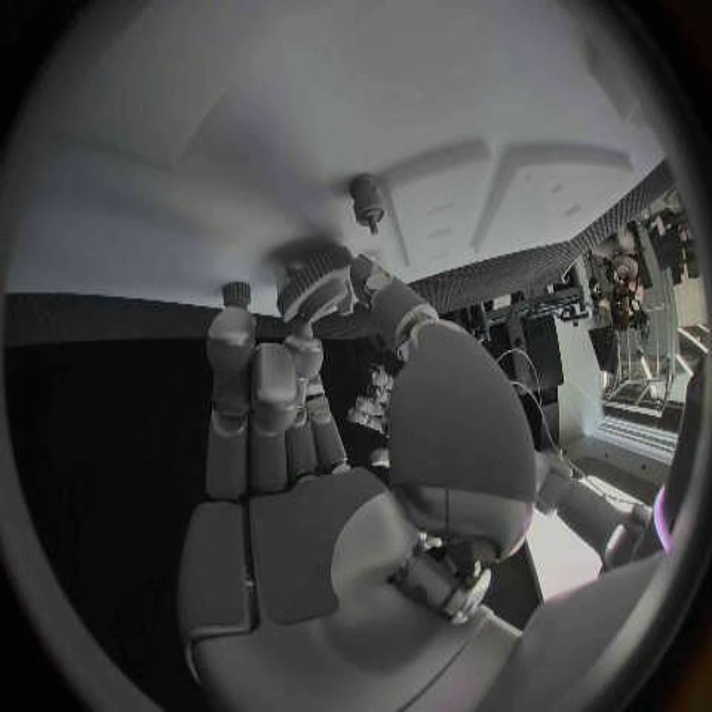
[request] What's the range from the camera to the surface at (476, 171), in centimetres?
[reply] about 6.5 centimetres
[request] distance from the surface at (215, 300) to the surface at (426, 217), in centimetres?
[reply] about 16.2 centimetres
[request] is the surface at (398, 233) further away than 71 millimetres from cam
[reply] yep
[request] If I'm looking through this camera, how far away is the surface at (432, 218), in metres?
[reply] about 0.099 metres
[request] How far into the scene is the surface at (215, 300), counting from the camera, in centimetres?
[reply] about 14.0 centimetres
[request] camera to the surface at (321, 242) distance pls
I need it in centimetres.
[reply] about 11.5 centimetres
